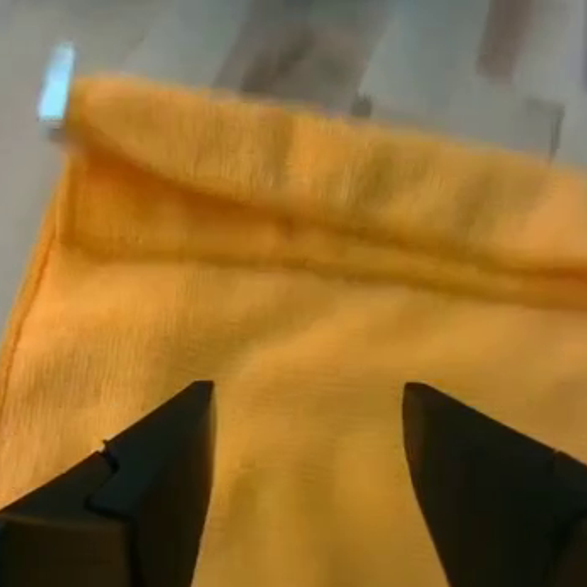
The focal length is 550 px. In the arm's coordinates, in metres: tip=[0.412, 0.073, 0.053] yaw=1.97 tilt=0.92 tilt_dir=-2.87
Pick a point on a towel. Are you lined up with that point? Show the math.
Towel: pixel (301, 256)
Where the gripper would land if it went straight down: (276, 461)
Error right in the image ≈ 0.007 m
Error up in the image ≈ 0.062 m
Image right, in the arm's axes = (cos(yaw), sin(yaw)) = (cos(1.97), sin(1.97)) = (-0.389, 0.921)
Image up, in the arm's axes = (-sin(yaw), cos(yaw)) = (-0.921, -0.389)
Move = error right * image right + error up * image up = 0.007 * (-0.389, 0.921) + 0.062 * (-0.921, -0.389) = (-0.060, -0.018) m
New position = tip + move = (0.412, 0.073) + (-0.060, -0.018) = (0.352, 0.055) m
Distance to move = sqrt((-0.060)^2 + (-0.018)^2) = 0.063 m
Lined up (within 0.02 m)? 0.063 >= 0.02, so no
